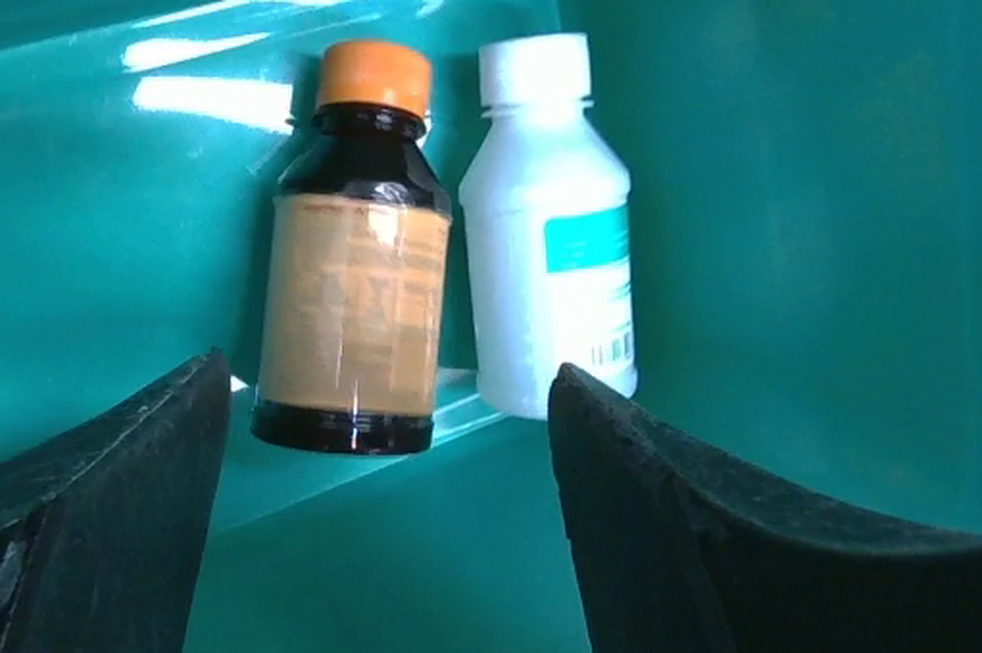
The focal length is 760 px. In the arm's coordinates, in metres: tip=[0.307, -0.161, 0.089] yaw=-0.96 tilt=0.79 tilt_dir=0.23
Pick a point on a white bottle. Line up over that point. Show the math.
White bottle: at (546, 189)
Spot straight below the gripper: (344, 345)
Gap right in the image ≈ 0.051 m
Gap up in the image ≈ 0.036 m
Image right, in the arm's axes = (cos(yaw), sin(yaw)) = (cos(-0.96), sin(-0.96)) = (0.574, -0.819)
Image up, in the arm's axes = (-sin(yaw), cos(yaw)) = (0.819, 0.574)
Move = gap right × image right + gap up × image up = 0.051 × (0.574, -0.819) + 0.036 × (0.819, 0.574) = (0.059, -0.021) m
Target = tip + move = (0.307, -0.161) + (0.059, -0.021) = (0.366, -0.182) m
Length of the move = √(0.059² + (-0.021)²) = 0.063 m
Already lined up (within 0.02 m)? 0.063 ≥ 0.02, so no
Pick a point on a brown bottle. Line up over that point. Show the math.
Brown bottle: at (362, 204)
Spot straight below the gripper: (344, 345)
Gap right in the image ≈ 0.004 m
Gap up in the image ≈ 0.032 m
Image right, in the arm's axes = (cos(yaw), sin(yaw)) = (cos(-0.96), sin(-0.96)) = (0.574, -0.819)
Image up, in the arm's axes = (-sin(yaw), cos(yaw)) = (0.819, 0.574)
Move = gap right × image right + gap up × image up = 0.004 × (0.574, -0.819) + 0.032 × (0.819, 0.574) = (0.029, 0.015) m
Target = tip + move = (0.307, -0.161) + (0.029, 0.015) = (0.336, -0.146) m
Length of the move = √(0.029² + 0.015²) = 0.033 m
Already lined up (within 0.02 m)? 0.033 ≥ 0.02, so no
